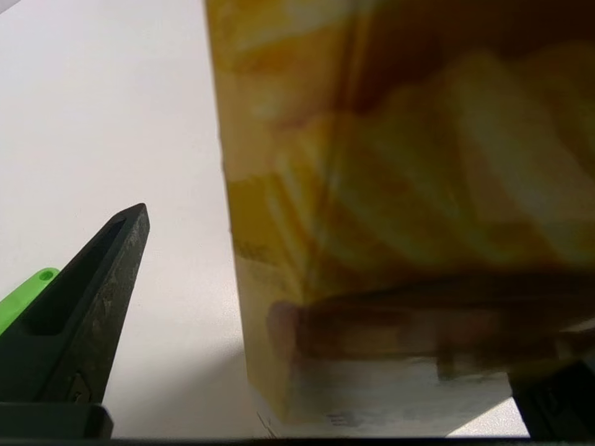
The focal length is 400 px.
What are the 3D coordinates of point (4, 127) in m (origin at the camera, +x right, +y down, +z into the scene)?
(-0.196, -0.064, 0.247)

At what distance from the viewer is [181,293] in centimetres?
19.9

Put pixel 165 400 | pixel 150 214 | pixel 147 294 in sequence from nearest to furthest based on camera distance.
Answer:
pixel 165 400 → pixel 147 294 → pixel 150 214

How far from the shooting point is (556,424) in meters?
0.078

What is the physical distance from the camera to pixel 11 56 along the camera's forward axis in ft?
0.969

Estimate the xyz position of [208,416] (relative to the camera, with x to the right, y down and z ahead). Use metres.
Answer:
(-0.038, 0.082, 0.166)

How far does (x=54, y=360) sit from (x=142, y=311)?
132mm

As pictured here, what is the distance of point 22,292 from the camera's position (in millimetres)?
174

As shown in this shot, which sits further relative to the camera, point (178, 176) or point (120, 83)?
point (120, 83)

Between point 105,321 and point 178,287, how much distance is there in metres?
0.119

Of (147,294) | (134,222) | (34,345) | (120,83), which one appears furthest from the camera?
(120,83)

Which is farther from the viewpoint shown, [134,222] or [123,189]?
[123,189]

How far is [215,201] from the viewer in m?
0.239

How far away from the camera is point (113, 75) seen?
11.79 inches

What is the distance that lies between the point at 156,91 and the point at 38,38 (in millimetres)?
127

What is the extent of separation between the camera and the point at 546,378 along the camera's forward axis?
79mm

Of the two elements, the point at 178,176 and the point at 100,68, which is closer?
the point at 178,176

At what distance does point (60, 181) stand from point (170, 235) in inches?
3.15

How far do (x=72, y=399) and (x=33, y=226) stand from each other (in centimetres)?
17.7

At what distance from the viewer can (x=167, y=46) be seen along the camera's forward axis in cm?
33.8

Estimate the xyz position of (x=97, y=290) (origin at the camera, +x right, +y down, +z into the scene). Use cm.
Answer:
(-4.2, 1.4, 8.0)

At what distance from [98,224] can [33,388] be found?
173 mm

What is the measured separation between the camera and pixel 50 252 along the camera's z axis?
0.199m
